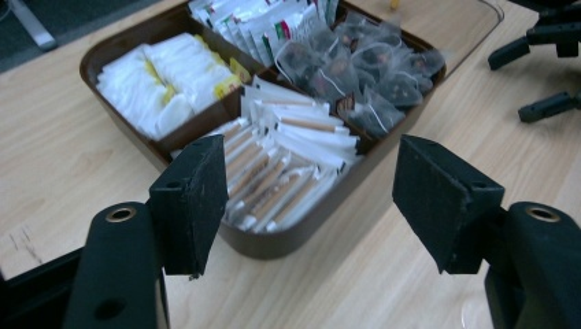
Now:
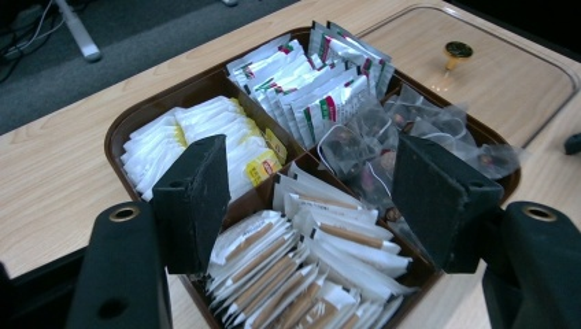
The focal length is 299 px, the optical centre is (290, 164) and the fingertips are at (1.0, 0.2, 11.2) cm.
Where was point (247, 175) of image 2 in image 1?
[215, 95]
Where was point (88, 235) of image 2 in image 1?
[72, 163]
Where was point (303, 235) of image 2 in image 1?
[268, 127]
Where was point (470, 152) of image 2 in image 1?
[404, 57]
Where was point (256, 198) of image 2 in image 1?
[226, 113]
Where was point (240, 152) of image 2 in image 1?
[208, 77]
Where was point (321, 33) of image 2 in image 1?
out of view
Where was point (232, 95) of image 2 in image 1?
[196, 32]
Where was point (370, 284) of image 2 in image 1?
[326, 158]
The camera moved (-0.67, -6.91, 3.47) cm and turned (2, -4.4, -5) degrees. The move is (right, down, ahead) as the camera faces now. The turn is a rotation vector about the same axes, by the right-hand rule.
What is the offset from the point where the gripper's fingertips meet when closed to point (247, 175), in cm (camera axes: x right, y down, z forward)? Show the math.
Same point in image 1: (215, 95)
Lens distortion: small
With the camera's turn undone = (215, 95) rotated by (-2, 4.4, 5) degrees = (245, 102)
Disparity in y = 102 - 175 = -73 px
Pixels from centre = 102 - 164 = -62 px
Depth = (focal length * move down - pixels from centre * move ahead) / disparity = (299 * (-6.91) - (-62) * 3.47) / (-73) = (-2066.09 - (-215.14)) / (-73) = -1850.95 / (-73) = 25.4 cm
Right of the camera = (x - centre x) * depth / focal length = (247 - 290) * 25.4 / 299 = -3.7 cm
Down from the camera = (y - centre y) * depth / focal length = (175 - 164) * 25.4 / 299 = 0.9 cm
From the fingertips = (right, down, depth) - fingertips = (-3.7, 0.9, 25.4) - (1.0, 0.2, 11.2) = (-4.7, 0.7, 14.2) cm
Between the fingers? no
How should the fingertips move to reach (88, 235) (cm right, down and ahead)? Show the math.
Same point in image 1: (72, 163)
Lens distortion: small
With the camera's turn undone = (72, 163) rotated by (-2, 4.4, 5) degrees = (106, 156)
Disparity in y = 156 - 235 = -79 px
Pixels from centre = 156 - 164 = -8 px
Depth = (focal length * move down - pixels from centre * move ahead) / disparity = (299 * (-6.91) - (-8) * 3.47) / (-79) = (-2066.09 - (-27.76)) / (-79) = -2038.33 / (-79) = 25.8 cm
Right of the camera ≈ -17.7 cm
Down from the camera ≈ 6.1 cm
From the fingertips = (right, down, depth) - fingertips = (-17.7, 6.1, 25.8) - (1.0, 0.2, 11.2) = (-18.7, 5.9, 14.6) cm
Between the fingers? no
